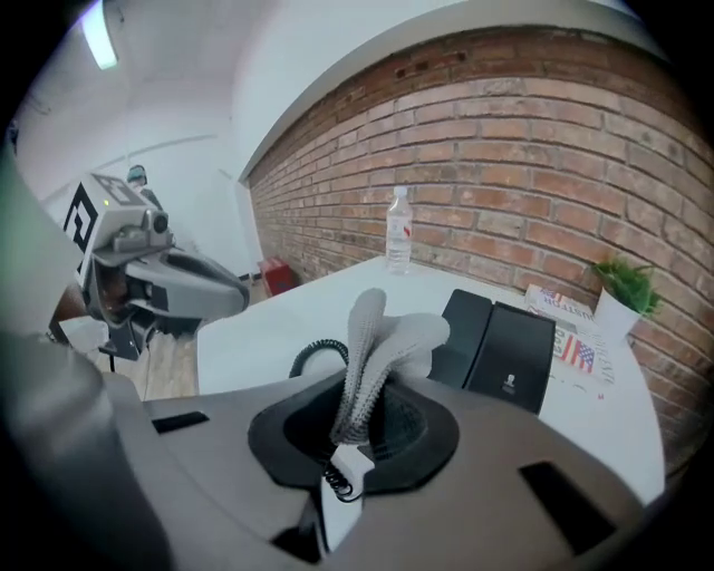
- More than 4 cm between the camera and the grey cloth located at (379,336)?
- yes
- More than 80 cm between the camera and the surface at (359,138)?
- no
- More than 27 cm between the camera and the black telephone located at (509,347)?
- no
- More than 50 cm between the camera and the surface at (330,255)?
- yes
